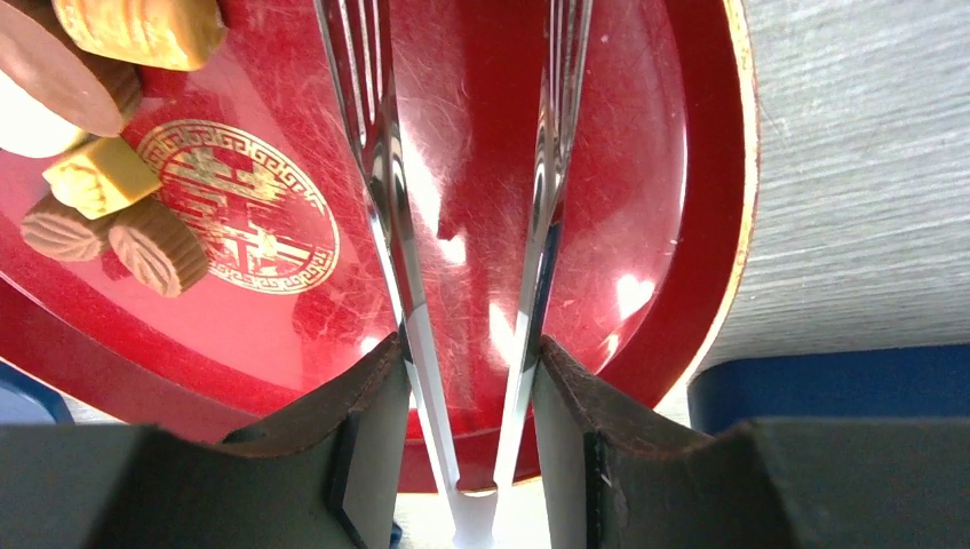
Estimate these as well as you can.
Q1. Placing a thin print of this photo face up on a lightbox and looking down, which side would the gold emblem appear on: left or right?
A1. left

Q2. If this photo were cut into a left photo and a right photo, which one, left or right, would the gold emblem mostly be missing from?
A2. right

